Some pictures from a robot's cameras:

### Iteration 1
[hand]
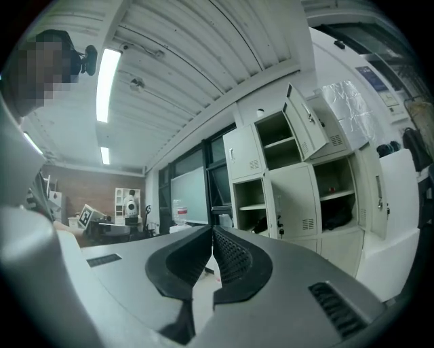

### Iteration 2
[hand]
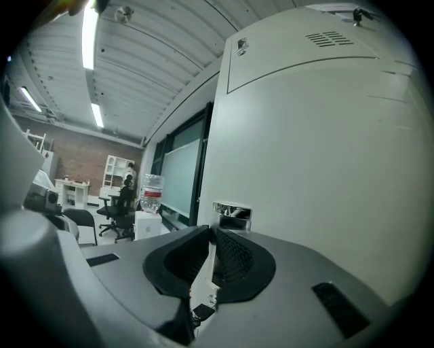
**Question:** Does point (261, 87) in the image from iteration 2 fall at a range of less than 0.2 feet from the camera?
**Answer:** No

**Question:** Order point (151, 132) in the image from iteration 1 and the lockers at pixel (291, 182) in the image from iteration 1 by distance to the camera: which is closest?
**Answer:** The lockers at pixel (291, 182) in the image from iteration 1

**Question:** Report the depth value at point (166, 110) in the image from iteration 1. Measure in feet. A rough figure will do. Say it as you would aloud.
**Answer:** Five feet

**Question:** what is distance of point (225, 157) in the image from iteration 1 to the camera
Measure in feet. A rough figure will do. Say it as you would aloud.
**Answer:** Six feet

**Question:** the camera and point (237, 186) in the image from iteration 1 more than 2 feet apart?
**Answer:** Yes

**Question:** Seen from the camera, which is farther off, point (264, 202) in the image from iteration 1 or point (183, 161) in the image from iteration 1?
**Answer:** Point (183, 161) in the image from iteration 1

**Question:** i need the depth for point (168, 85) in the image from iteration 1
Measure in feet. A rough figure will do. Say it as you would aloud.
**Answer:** Four feet

